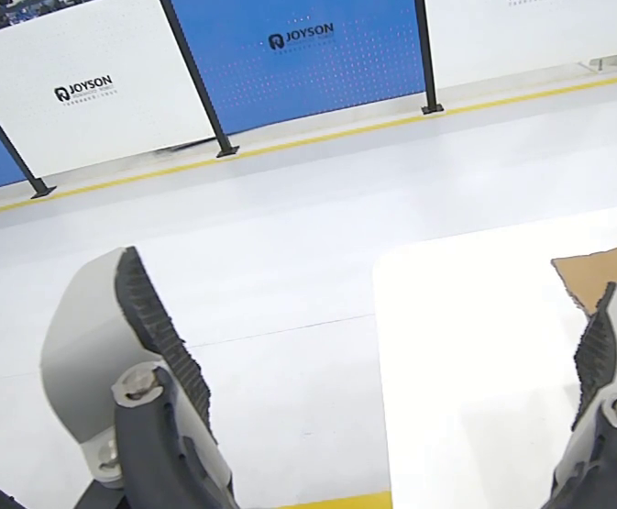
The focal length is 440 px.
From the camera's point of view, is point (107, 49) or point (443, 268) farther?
point (107, 49)

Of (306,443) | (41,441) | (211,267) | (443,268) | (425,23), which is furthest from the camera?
(425,23)

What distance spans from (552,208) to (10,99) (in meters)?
3.271

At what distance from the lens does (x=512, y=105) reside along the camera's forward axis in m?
2.632

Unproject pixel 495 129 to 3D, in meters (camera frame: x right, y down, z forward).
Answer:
(1.056, -0.713, 2.381)

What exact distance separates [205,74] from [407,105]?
4.355 ft

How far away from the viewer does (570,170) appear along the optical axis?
1.856 meters

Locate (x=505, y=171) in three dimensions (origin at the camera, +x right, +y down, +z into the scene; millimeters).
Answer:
(926, -393, 1971)

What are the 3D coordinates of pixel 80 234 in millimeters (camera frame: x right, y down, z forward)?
(-1210, -106, 2528)

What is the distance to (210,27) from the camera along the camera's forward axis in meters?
2.686

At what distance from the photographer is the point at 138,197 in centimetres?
275.6

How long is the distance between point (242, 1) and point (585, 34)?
2069 mm

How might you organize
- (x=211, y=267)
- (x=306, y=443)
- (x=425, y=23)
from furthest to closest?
(x=425, y=23)
(x=211, y=267)
(x=306, y=443)

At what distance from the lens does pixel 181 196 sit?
102.80 inches

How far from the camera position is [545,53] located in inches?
100.61

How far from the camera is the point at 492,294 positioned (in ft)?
1.452

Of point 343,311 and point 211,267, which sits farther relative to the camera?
point 211,267

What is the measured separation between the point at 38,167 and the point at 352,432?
10.122ft

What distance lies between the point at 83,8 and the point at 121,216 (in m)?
1.236

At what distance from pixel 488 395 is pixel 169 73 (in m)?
2.963

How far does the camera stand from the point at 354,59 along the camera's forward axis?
270.8 cm

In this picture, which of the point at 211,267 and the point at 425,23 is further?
the point at 425,23

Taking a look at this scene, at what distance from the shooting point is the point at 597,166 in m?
1.826
